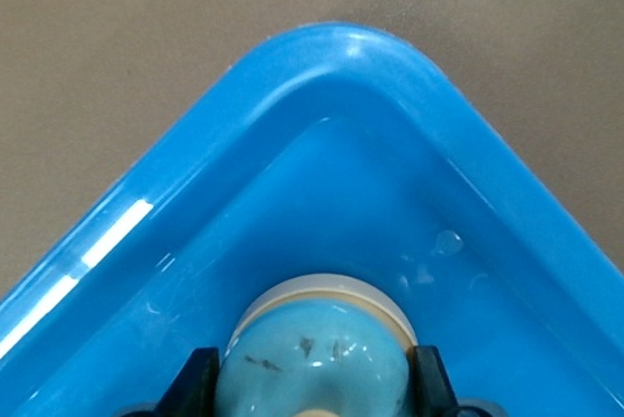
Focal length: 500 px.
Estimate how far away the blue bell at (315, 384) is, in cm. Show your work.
Actual size ≈ 5.3 cm
Edges: (217, 384), (411, 384)
Size in pixels = 411 - 217 = 194 px
Depth = focal length × actual size / size in pixels = 500 × 5.3 / 194 = 13.7 cm
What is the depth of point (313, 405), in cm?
12.6
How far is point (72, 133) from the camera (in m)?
0.16
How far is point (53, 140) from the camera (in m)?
0.16
